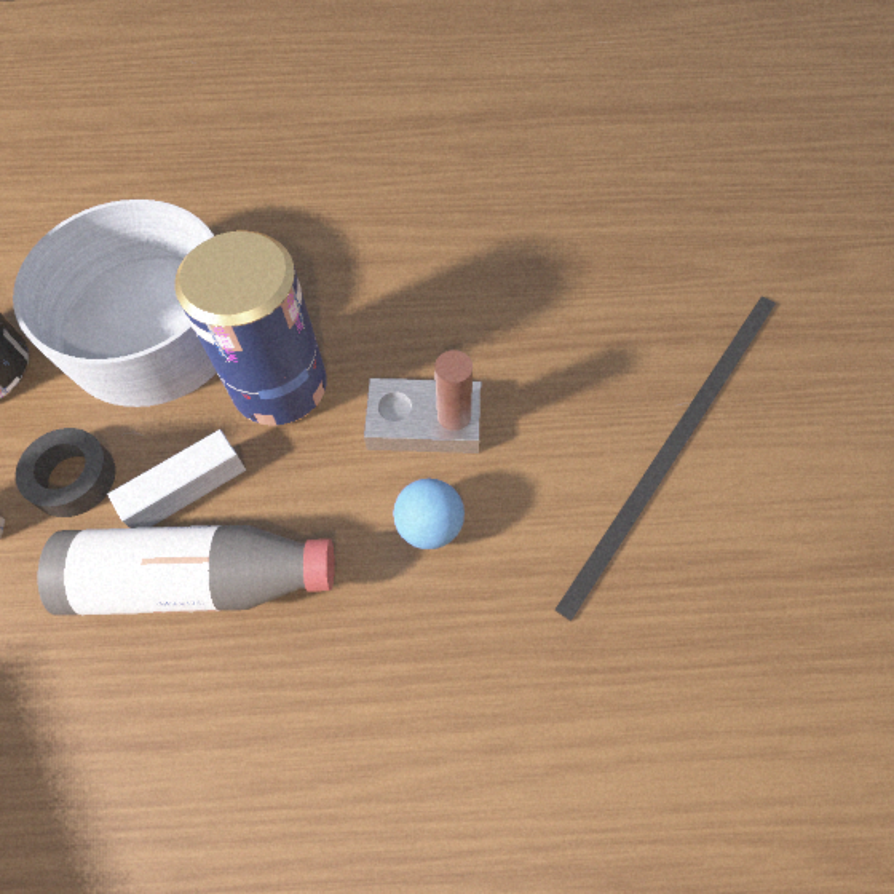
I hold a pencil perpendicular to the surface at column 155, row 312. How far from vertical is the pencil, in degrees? 0
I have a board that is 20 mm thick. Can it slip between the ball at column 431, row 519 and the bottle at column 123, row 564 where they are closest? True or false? True
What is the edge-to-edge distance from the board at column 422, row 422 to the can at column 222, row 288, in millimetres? 32
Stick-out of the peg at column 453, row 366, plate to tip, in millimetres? 59
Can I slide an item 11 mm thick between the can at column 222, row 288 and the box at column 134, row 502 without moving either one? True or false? True
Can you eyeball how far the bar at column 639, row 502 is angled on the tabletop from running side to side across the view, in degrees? 54
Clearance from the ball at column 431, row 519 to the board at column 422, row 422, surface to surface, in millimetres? 31
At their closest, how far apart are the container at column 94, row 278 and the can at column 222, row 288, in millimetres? 8
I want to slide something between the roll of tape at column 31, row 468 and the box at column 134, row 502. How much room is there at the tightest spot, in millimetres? 16
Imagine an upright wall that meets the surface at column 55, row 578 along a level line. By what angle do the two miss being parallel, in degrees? 65
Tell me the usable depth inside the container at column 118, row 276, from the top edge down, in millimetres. 54
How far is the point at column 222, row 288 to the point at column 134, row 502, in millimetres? 146
